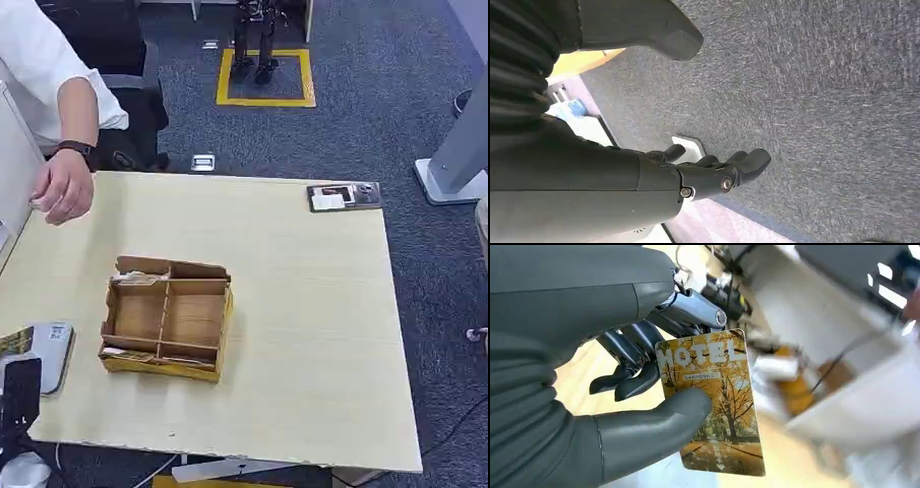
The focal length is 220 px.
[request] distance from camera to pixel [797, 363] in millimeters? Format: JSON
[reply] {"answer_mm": 502}
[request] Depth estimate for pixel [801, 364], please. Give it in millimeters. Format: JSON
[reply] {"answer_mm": 511}
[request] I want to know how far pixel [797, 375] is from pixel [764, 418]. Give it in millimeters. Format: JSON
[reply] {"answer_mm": 178}
